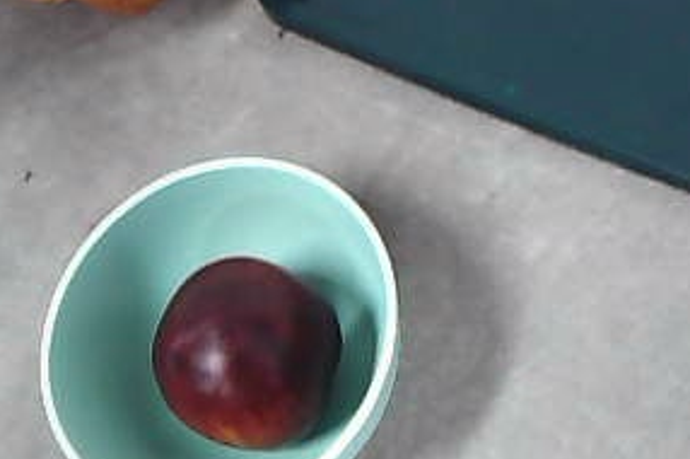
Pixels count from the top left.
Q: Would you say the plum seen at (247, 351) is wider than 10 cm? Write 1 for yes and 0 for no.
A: 0
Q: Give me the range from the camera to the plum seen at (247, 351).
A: Roughly 33.1 cm.
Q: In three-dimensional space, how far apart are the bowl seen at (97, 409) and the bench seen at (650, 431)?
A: approx 17.9 cm
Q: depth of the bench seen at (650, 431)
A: Approximately 33.6 cm.
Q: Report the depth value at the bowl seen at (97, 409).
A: It's about 36.8 cm away.
